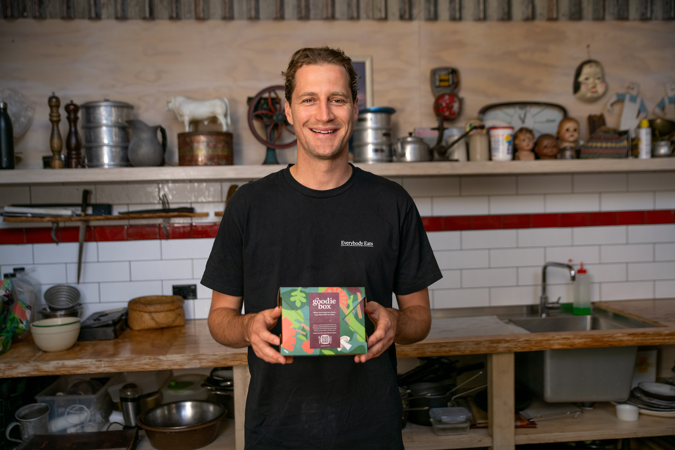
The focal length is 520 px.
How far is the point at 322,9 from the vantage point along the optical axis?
2734mm

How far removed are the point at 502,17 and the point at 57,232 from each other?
258 centimetres

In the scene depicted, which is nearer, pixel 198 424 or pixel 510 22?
pixel 198 424

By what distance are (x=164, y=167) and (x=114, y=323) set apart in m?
0.75

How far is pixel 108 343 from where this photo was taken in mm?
2303

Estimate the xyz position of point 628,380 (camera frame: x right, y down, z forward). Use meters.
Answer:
(1.33, 0.71, 2.38)

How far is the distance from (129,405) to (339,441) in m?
1.35

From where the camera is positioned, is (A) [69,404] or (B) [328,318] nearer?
(B) [328,318]

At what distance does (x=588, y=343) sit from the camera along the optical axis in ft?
7.34

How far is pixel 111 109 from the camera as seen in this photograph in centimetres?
244

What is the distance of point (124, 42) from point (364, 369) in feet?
7.04

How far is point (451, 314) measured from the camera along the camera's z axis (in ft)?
9.32

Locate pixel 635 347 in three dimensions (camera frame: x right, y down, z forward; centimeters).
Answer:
(135, 56, 238)

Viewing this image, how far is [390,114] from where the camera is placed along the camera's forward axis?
2.68m

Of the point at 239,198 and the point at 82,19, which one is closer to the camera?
the point at 239,198

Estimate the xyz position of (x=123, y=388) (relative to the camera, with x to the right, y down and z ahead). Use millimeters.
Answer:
(-964, 735, 2361)

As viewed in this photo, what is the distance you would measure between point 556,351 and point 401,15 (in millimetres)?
1841

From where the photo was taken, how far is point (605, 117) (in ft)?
9.52

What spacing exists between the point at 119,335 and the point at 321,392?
141cm

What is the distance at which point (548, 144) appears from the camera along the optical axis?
2.65 m

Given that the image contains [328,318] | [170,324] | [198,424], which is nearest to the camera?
[328,318]

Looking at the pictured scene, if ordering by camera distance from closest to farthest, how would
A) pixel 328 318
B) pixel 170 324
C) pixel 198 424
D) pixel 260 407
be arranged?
pixel 328 318 < pixel 260 407 < pixel 198 424 < pixel 170 324

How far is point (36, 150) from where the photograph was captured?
8.64ft
